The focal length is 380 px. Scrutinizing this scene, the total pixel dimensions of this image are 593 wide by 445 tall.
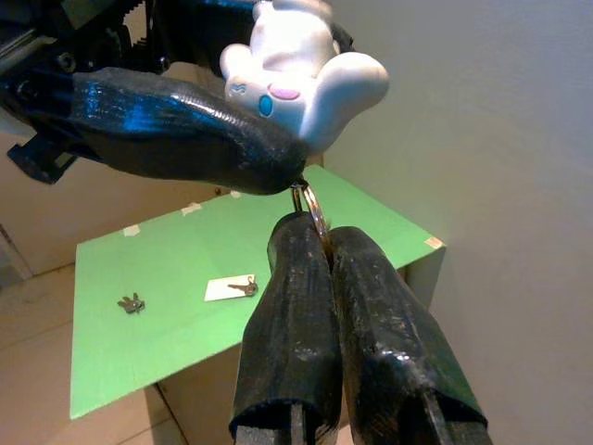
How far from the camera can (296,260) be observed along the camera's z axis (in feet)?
0.262

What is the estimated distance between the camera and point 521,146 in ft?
1.513

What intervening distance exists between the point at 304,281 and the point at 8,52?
0.099 m

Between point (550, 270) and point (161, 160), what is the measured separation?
532 millimetres

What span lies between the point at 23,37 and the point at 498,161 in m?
0.528

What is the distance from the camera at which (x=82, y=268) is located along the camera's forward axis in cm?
72.0

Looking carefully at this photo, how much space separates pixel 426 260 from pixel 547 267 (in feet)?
0.745

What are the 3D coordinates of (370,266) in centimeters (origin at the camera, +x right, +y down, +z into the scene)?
(1.5, 0.9, 7.4)

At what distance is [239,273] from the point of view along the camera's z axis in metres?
0.635

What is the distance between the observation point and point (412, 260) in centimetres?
63.0

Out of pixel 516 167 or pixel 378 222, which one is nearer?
pixel 516 167

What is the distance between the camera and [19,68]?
0.097 meters

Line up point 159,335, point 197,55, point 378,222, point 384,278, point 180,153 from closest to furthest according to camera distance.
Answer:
point 384,278 < point 180,153 < point 197,55 < point 159,335 < point 378,222

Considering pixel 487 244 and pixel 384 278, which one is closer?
pixel 384 278

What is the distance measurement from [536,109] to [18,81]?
49.8 centimetres

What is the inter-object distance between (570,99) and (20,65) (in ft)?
1.585

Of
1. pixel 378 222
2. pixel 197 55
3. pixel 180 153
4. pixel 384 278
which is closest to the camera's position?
pixel 384 278

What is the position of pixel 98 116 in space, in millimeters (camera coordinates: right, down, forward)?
(-50, -26, 91)

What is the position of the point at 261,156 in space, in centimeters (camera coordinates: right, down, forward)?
(-0.9, -1.5, 8.9)

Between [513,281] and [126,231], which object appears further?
[126,231]

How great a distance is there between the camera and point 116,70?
0.303ft

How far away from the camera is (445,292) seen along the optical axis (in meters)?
0.671

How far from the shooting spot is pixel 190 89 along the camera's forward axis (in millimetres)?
90
